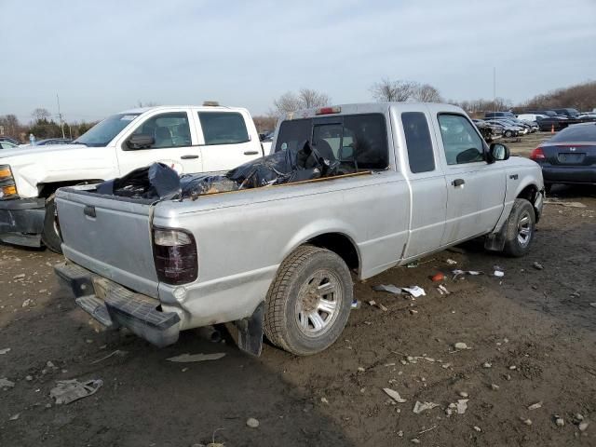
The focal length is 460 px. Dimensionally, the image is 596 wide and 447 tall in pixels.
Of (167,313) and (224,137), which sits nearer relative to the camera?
(167,313)

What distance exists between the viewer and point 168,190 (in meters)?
3.16

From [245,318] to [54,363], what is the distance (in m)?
1.66

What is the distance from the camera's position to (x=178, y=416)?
291cm

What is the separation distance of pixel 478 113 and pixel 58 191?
78532mm

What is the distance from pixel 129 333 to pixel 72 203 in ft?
4.24

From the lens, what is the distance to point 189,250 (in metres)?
2.70

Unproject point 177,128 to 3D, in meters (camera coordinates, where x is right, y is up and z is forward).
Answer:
(-1.89, 1.48, 7.19)

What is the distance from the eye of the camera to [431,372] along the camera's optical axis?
3328 mm

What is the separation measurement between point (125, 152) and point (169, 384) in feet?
13.8

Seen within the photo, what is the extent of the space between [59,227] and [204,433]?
230cm

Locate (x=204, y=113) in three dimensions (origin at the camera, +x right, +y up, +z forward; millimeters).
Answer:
(-1534, 1809, 7508)

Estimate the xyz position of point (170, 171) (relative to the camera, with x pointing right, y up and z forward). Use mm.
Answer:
(-939, 382, 3383)

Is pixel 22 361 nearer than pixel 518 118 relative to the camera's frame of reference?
Yes

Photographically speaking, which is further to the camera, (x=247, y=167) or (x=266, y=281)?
(x=247, y=167)

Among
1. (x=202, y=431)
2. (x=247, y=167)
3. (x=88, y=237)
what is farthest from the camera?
(x=247, y=167)

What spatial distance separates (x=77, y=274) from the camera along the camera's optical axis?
139 inches

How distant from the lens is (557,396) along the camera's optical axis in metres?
3.00

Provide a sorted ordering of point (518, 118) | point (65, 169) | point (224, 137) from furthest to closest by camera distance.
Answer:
point (518, 118), point (224, 137), point (65, 169)

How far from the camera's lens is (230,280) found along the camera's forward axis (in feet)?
9.57

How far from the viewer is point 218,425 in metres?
2.82

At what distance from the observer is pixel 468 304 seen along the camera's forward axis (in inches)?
177

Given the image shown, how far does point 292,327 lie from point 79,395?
1533mm
